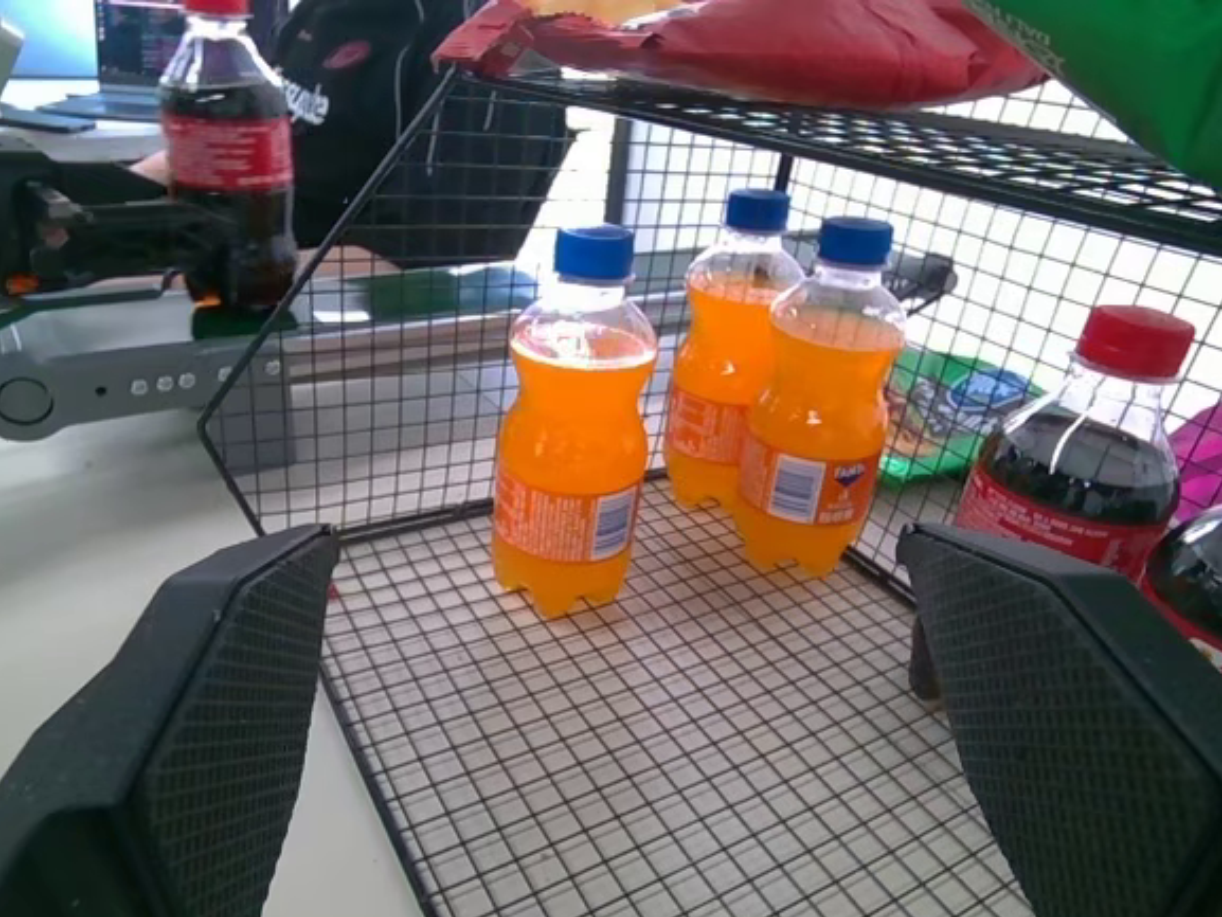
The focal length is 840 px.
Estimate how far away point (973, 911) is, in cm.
25.6
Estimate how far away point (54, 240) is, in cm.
35.4
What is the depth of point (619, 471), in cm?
32.7
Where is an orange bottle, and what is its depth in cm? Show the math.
Pixel: (816, 424)
Endpoints: (791, 557), (856, 218)
Size in the image = sqrt((856 - 791)^2 + (557 - 218)^2) = 345 px
Real size: about 14.7 cm
Distance from the camera = focal length * real size / size in the image = 840 * 14.7 / 345 = 35.8 cm
